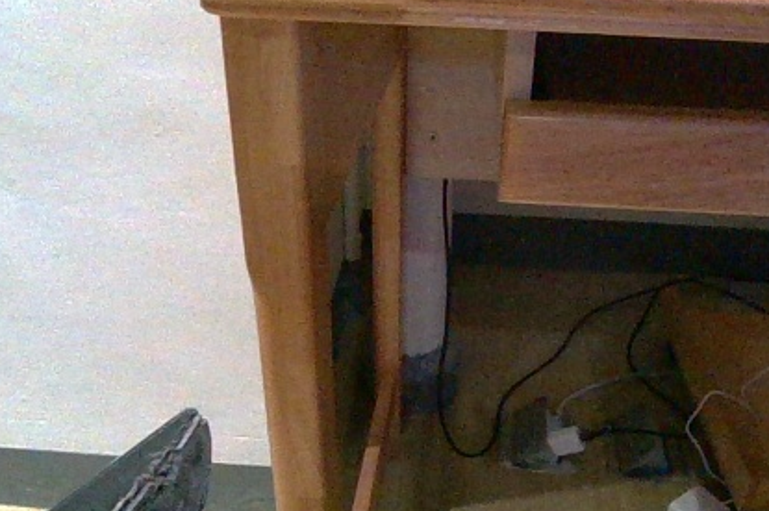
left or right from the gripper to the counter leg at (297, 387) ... left
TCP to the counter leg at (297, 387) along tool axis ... 27.1 cm
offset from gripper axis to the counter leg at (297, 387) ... left by 9.0 cm, down by 19.9 cm
